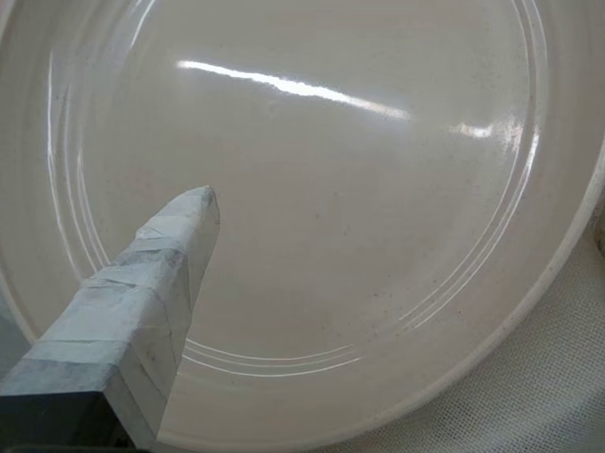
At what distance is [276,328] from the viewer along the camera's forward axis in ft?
0.464

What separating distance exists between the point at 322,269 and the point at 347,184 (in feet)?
0.078

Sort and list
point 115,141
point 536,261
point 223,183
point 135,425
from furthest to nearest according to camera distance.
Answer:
point 115,141
point 223,183
point 536,261
point 135,425

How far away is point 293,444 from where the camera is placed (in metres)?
0.120

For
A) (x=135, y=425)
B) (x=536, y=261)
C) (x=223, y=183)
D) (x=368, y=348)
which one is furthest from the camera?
(x=223, y=183)

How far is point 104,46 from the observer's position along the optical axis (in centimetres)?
18.5

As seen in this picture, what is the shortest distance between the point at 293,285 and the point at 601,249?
0.254ft

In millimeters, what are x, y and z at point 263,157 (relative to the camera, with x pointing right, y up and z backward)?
(-11, 20, -149)

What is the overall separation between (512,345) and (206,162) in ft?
0.330

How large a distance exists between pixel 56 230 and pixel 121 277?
0.302 feet

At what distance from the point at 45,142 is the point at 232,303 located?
3.60 inches

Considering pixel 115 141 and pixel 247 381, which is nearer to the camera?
pixel 247 381

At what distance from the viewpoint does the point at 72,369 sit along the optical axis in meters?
0.080

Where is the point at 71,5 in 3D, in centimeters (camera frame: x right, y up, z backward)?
(-7.7, 7.5, -18.6)

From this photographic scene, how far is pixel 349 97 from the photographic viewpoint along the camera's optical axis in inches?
5.51

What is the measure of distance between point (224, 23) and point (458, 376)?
0.406 feet

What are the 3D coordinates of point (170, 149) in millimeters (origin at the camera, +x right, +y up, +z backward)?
(-40, 24, -166)

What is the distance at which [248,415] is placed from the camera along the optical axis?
0.131 metres

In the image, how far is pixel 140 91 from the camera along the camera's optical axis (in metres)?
0.175

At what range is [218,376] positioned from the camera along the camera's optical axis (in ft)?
0.469

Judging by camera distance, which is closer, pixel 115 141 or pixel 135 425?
pixel 135 425

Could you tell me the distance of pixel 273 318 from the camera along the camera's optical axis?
0.465 ft

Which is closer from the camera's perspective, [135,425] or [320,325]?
[135,425]
